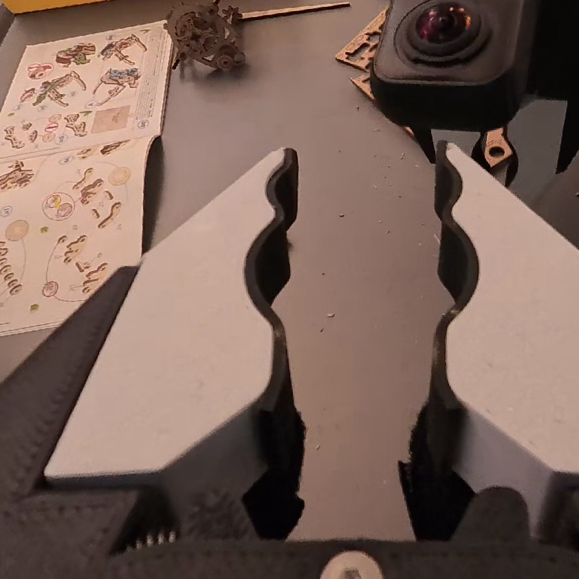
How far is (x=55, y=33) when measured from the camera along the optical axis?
52.9cm

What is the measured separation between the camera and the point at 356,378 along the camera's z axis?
0.298m

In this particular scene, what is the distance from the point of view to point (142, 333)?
0.286ft

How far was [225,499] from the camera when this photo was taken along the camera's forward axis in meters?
0.067

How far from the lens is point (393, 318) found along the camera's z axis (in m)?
0.308

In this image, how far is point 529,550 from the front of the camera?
54mm
